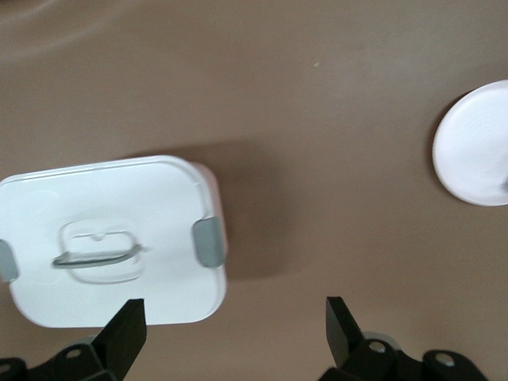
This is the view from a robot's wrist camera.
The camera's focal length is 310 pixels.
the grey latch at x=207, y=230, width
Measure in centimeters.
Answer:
3.7 cm
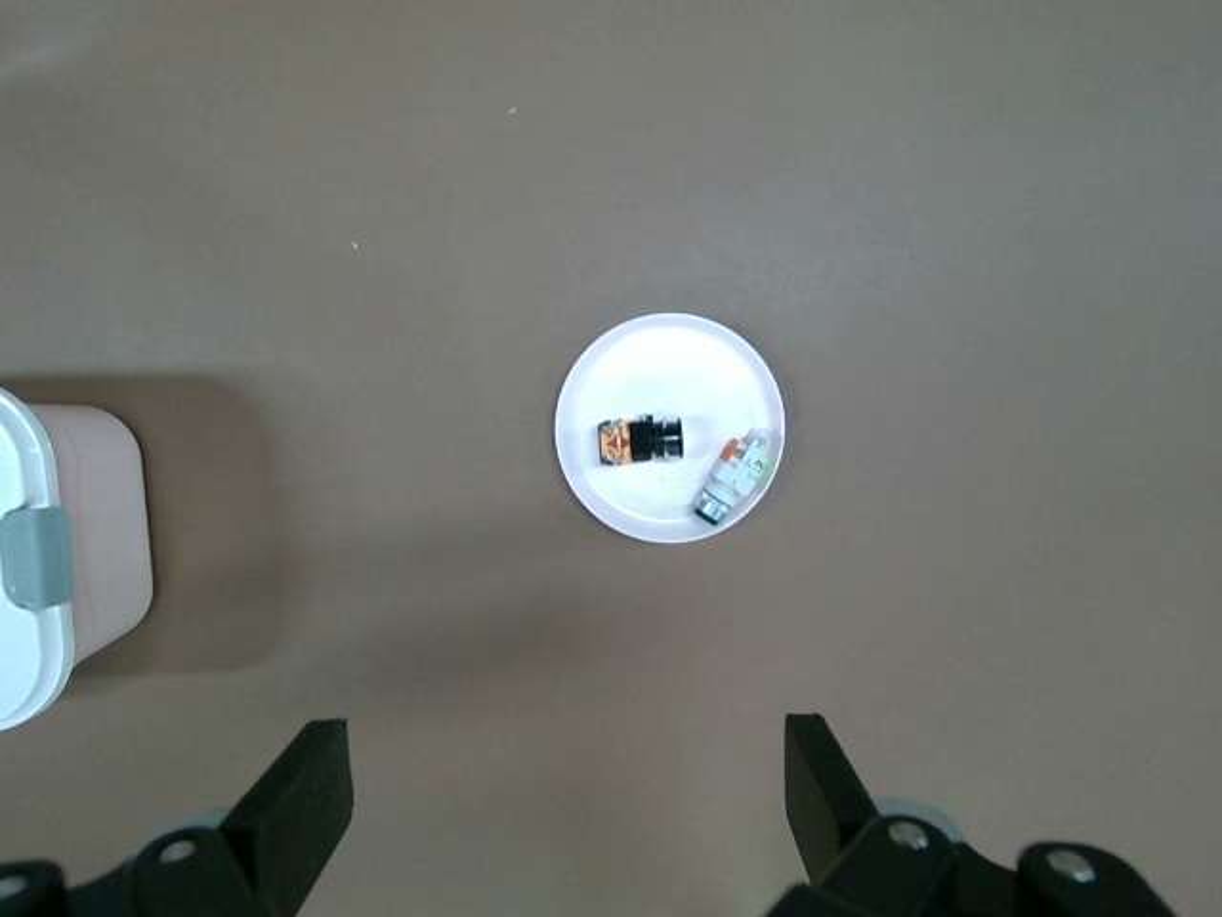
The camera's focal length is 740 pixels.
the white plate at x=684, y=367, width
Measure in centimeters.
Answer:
18.4 cm
